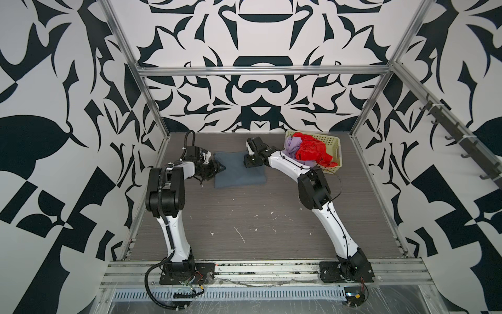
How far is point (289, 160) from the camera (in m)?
0.743
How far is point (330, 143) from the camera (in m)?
1.141
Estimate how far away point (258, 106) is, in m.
1.130
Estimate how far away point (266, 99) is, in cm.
110.2
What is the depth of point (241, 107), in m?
1.151
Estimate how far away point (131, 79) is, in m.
0.961
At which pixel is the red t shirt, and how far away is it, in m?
(310, 149), 1.003 m
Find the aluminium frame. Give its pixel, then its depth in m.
(129, 273), 0.765 m
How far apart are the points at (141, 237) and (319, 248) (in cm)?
76.8
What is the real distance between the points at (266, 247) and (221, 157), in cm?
50.6
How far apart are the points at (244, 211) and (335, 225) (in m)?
0.406
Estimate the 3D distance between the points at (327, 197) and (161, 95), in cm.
96.7
